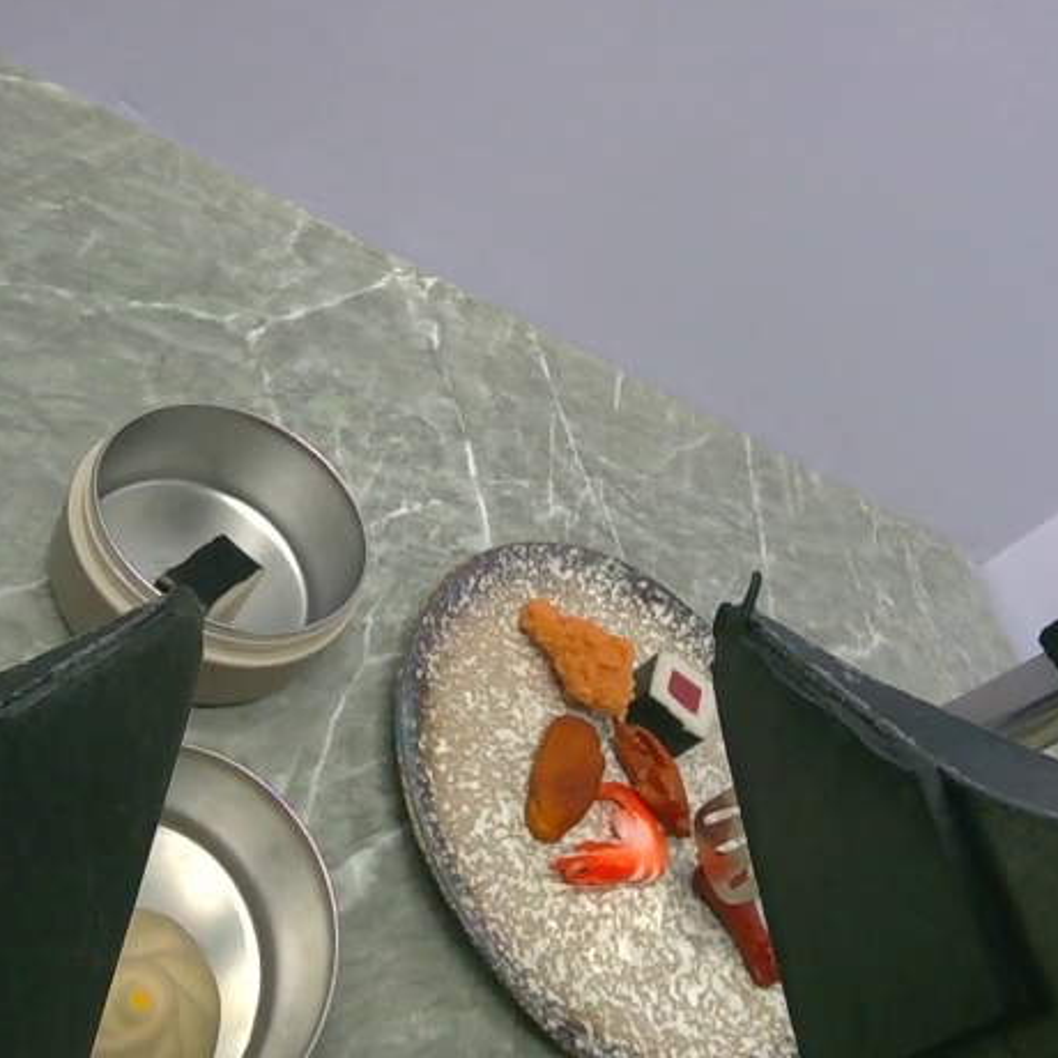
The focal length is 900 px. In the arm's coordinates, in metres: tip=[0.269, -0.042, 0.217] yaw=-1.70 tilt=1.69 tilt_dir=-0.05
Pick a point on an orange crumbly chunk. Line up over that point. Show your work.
Orange crumbly chunk: at (592, 661)
Going straight down, the gripper lands at: (85, 995)
Offset right in the picture ≈ 0.176 m
Offset up in the picture ≈ 0.180 m
Picture right, in the arm's axes = (cos(yaw), sin(yaw)) = (cos(-1.70), sin(-1.70)) = (-0.129, -0.992)
Picture up, in the arm's axes = (-sin(yaw), cos(yaw)) = (0.992, -0.129)
Move = offset right × picture right + offset up × picture up = 0.176 × (-0.129, -0.992) + 0.180 × (0.992, -0.129) = (0.156, -0.198) m
Target = tip + move = (0.269, -0.042) + (0.156, -0.198) = (0.425, -0.240) m
Distance to move = √(0.156² + (-0.198)²) = 0.252 m
Lined up before moving (within 0.02 m)? 0.252 ≥ 0.02, so no
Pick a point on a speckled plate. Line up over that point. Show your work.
Speckled plate: at (622, 971)
Going straight down, the gripper lands at: (85, 995)
Offset right in the picture ≈ 0.202 m
Offset up in the picture ≈ 0.048 m
Picture right, in the arm's axes = (cos(yaw), sin(yaw)) = (cos(-1.70), sin(-1.70)) = (-0.129, -0.992)
Picture up, in the arm's axes = (-sin(yaw), cos(yaw)) = (0.992, -0.129)
Move = offset right × picture right + offset up × picture up = 0.202 × (-0.129, -0.992) + 0.048 × (0.992, -0.129) = (0.022, -0.207) m
Target = tip + move = (0.269, -0.042) + (0.022, -0.207) = (0.291, -0.249) m
Distance to move = √(0.022² + (-0.207)²) = 0.208 m
Lined up before moving (within 0.02 m)? 0.208 ≥ 0.02, so no
